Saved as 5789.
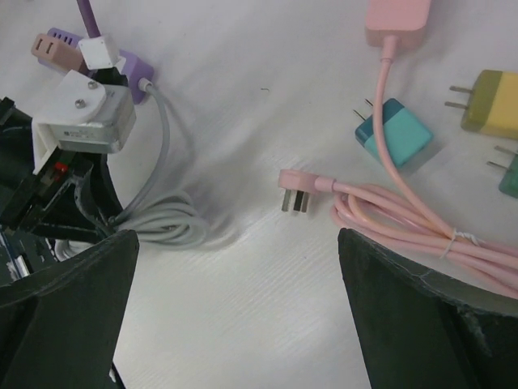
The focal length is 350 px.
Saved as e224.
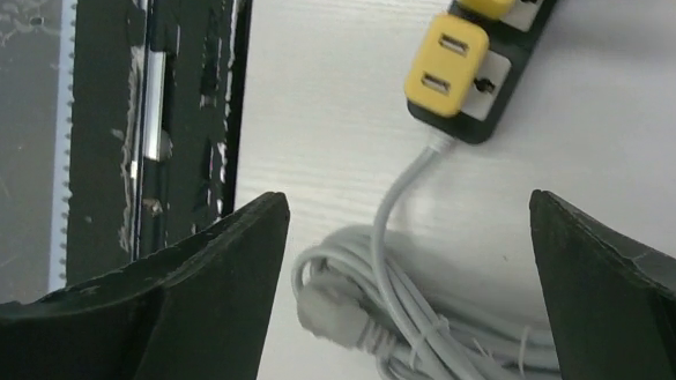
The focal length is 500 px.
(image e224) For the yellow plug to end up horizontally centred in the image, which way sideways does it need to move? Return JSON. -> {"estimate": "left"}
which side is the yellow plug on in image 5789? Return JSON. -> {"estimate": "right"}
